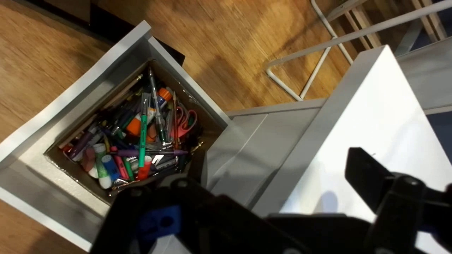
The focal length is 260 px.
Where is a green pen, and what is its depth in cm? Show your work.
Position in the image: (145, 95)
Edge pixels: (142, 166), (146, 92)
Size in the image = √((146 - 142)² + (166 - 92)²) = 74 px
Physical size ≈ 13.2 cm
Depth = focal length × physical size / size in the image = 260 × 13.2 / 74 = 46.4 cm
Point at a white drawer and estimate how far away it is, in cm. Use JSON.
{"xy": [40, 191], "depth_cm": 43.8}
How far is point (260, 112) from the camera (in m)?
0.417
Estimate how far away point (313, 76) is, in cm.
120.4
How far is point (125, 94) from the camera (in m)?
0.446
